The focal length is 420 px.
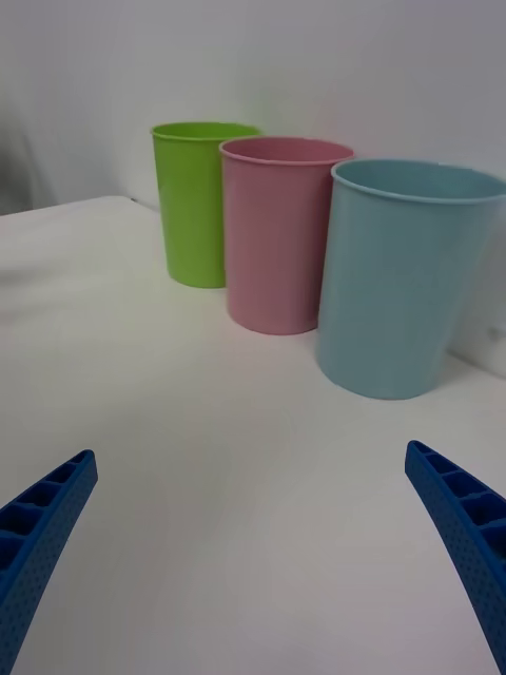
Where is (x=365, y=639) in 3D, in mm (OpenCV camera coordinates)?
(76, 195, 266)

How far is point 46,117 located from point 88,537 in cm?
137.5

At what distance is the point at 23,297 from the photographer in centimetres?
62.2

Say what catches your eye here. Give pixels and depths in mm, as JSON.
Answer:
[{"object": "light blue bin", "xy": [405, 285], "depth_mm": 378}]

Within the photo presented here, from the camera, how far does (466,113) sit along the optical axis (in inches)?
16.64

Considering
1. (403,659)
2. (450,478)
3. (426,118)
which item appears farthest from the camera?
(426,118)

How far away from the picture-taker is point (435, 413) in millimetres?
440

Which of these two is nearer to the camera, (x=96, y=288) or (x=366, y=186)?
(x=366, y=186)

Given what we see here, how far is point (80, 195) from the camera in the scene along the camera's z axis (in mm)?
1305

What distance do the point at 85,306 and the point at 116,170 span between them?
1.969 ft

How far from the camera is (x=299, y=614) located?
278 millimetres

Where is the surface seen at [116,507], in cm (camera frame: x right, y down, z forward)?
(-10.9, 13.8, 34.1)

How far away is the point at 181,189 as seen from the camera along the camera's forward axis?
1.896ft

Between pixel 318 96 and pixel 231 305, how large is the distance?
300 mm

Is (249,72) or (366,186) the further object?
(249,72)

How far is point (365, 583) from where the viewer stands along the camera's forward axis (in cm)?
29.5

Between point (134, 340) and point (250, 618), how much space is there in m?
0.357

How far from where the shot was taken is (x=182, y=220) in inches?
23.93
